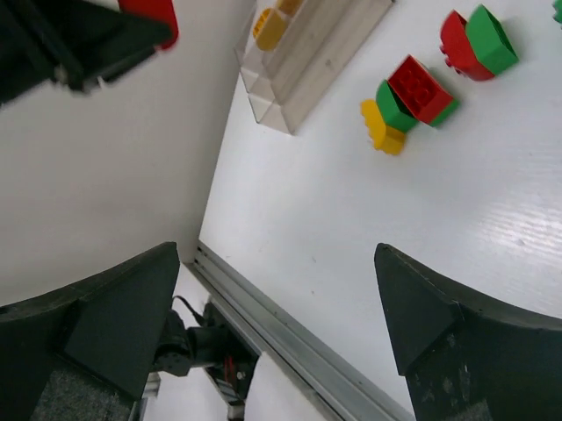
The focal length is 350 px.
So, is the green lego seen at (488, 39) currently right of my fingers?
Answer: yes
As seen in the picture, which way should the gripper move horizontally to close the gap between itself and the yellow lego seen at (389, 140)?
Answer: right
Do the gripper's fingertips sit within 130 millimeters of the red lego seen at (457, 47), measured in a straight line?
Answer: no
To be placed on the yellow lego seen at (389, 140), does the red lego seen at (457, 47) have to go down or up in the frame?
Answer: down
